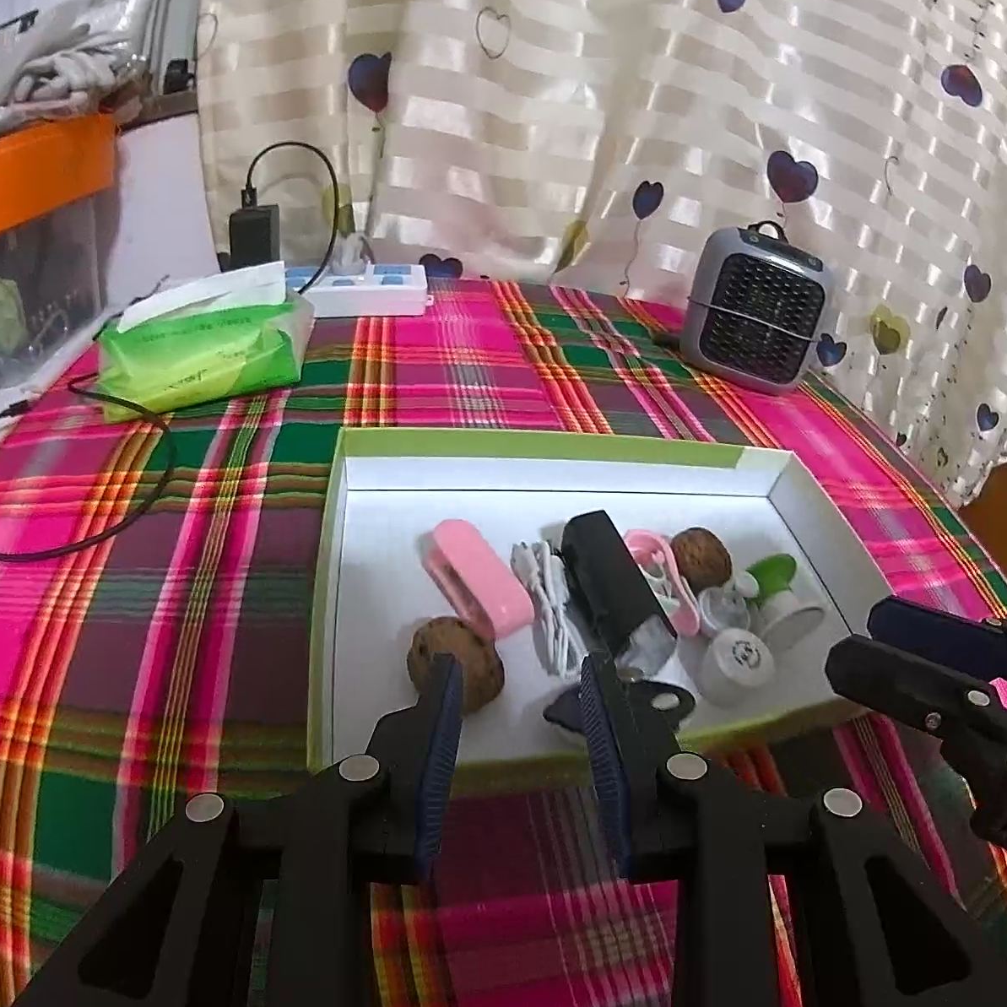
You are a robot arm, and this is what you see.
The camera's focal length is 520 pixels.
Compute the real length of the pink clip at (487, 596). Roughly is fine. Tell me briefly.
Around 5 cm long.
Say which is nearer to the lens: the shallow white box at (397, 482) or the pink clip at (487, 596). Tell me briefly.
The pink clip is closer.
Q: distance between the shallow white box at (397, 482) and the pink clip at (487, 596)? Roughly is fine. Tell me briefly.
It comes to 9 cm.
